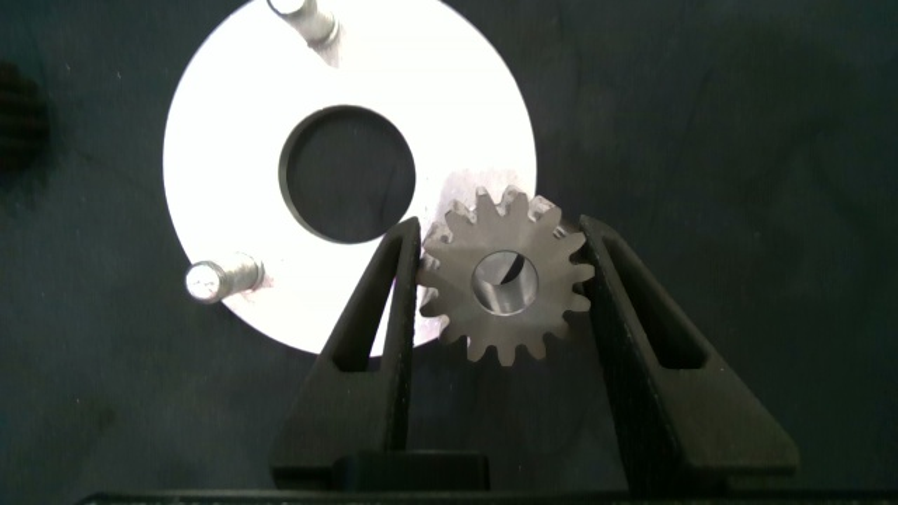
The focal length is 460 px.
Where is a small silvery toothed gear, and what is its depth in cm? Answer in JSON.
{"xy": [525, 288], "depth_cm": 11.1}
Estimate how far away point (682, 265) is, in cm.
17.2
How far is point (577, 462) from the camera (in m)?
0.185
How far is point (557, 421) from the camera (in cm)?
18.3
